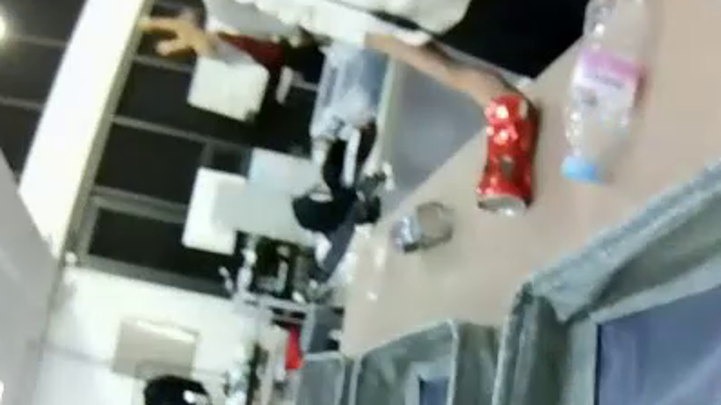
Measured side to side, is the red can at (509,149) larger than 4 cm? Write 1 for yes and 0 for no. 1
